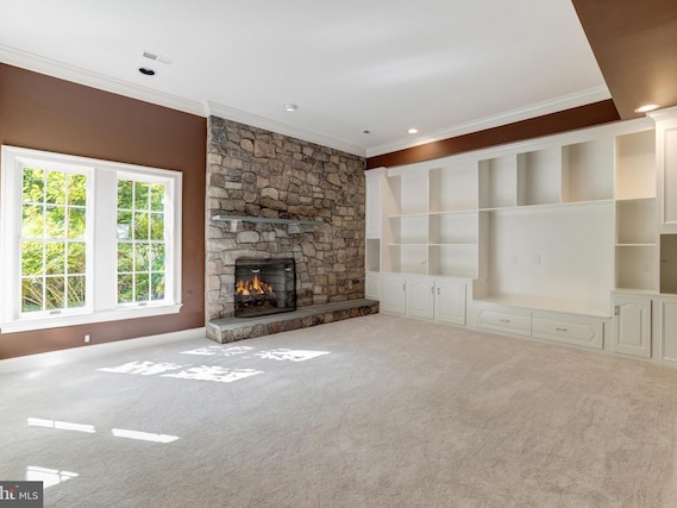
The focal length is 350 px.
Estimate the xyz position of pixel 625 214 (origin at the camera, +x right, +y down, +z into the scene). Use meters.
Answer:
(3.50, -0.48, 4.23)

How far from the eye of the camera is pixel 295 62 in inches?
136

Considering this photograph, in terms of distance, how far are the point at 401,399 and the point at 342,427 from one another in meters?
0.65

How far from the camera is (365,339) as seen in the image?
4547 mm

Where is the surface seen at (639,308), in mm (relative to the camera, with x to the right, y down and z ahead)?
(3215, 586, 3706)

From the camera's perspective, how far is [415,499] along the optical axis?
5.41 ft

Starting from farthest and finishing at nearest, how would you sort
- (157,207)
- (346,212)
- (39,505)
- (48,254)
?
(346,212)
(157,207)
(48,254)
(39,505)

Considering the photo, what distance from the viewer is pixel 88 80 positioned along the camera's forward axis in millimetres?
3749

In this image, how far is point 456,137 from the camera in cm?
531

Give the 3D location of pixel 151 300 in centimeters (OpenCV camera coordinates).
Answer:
(-232, 58, 436)

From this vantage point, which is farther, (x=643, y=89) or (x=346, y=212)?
(x=346, y=212)

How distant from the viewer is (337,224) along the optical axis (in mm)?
6208

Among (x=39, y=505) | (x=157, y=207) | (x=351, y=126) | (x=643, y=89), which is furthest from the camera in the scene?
(x=351, y=126)

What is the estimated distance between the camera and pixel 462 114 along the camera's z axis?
4.75 m

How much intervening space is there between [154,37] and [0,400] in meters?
3.22

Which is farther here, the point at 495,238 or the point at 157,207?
the point at 495,238

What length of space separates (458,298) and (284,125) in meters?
3.70

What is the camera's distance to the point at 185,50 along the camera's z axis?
3.29 meters

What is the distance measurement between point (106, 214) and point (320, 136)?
330 centimetres

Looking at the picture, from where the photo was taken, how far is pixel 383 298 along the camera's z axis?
634 centimetres

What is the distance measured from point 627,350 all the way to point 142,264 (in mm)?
5626

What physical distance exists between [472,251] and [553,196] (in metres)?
1.39

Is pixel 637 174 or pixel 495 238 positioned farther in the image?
pixel 495 238
